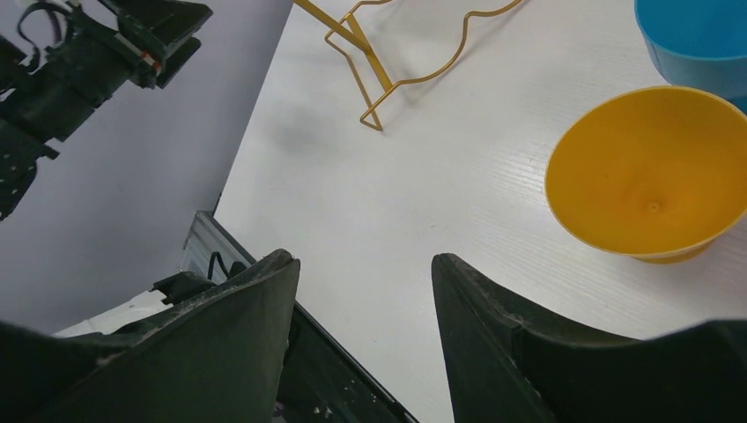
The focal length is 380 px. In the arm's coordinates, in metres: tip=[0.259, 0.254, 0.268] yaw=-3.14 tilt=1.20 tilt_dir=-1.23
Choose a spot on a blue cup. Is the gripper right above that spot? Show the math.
Blue cup: pixel (693, 30)
Where the gripper would land: (550, 274)
Offset right in the picture ~ 0.118 m
Offset up in the picture ~ 0.136 m
Picture right, in the arm's axes = (cos(yaw), sin(yaw)) = (cos(-3.14), sin(-3.14)) = (-1.000, -0.002)
Picture up, in the arm's axes = (-sin(yaw), cos(yaw)) = (0.002, -1.000)
Move = offset right * picture right + offset up * picture up = 0.118 * (-1.000, -0.002) + 0.136 * (0.002, -1.000) = (-0.118, -0.136) m
New position = tip + move = (0.259, 0.254) + (-0.118, -0.136) = (0.141, 0.118) m
Distance to move = sqrt((-0.118)**2 + (-0.136)**2) = 0.180 m
Lined up (within 0.02 m)? 0.180 >= 0.02, so no
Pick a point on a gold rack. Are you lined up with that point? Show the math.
Gold rack: pixel (353, 34)
Where the gripper would land: (550, 274)
Offset right in the picture ~ -0.176 m
Offset up in the picture ~ 0.283 m
Picture right, in the arm's axes = (cos(yaw), sin(yaw)) = (cos(-3.14), sin(-3.14)) = (-1.000, -0.002)
Picture up, in the arm's axes = (-sin(yaw), cos(yaw)) = (0.002, -1.000)
Move = offset right * picture right + offset up * picture up = -0.176 * (-1.000, -0.002) + 0.283 * (0.002, -1.000) = (0.177, -0.283) m
New position = tip + move = (0.259, 0.254) + (0.177, -0.283) = (0.436, -0.029) m
Distance to move = sqrt(0.177**2 + (-0.283)**2) = 0.334 m
Lined up (within 0.02 m)? 0.334 >= 0.02, so no
